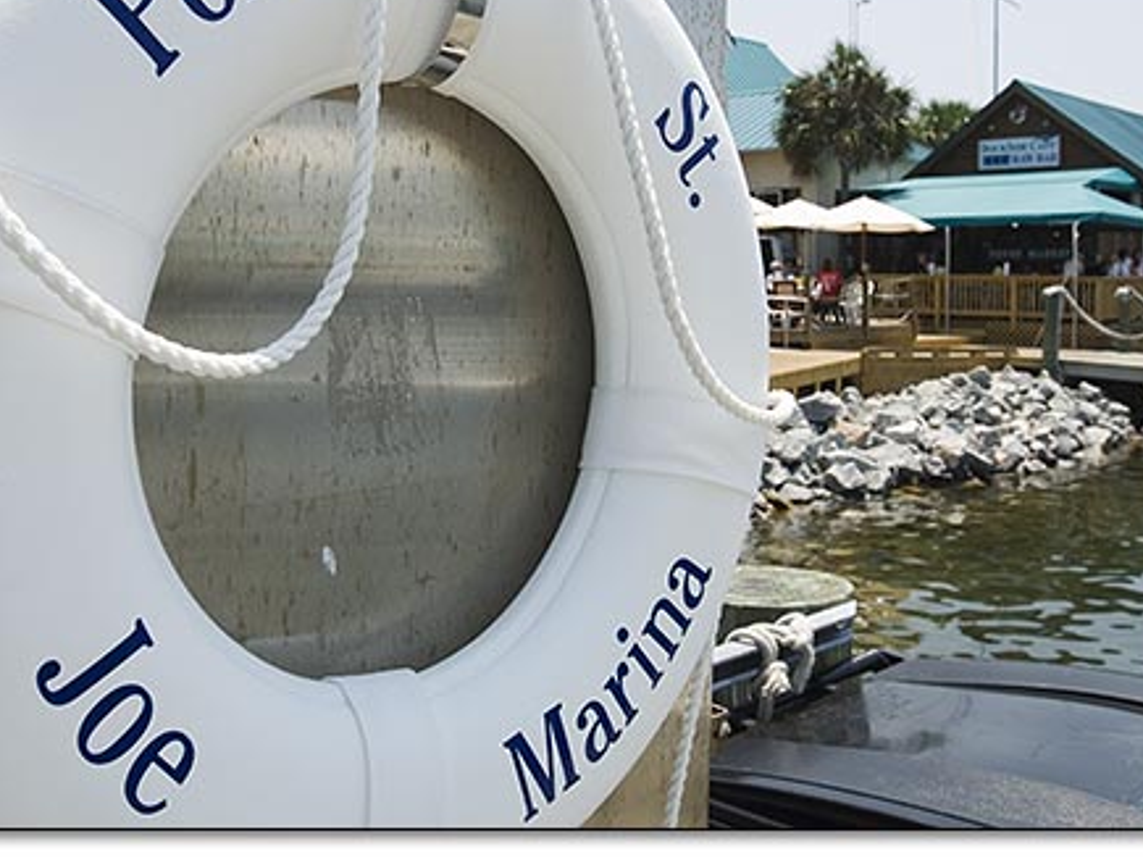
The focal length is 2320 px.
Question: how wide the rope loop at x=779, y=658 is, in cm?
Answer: Best guess: 18.6 centimetres.

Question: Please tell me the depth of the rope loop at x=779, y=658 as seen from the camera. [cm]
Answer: Looks like 484.5 centimetres.

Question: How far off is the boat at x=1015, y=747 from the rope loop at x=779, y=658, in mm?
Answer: Close to 516 millimetres.

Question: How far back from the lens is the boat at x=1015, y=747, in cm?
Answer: 466.0 centimetres, roughly.

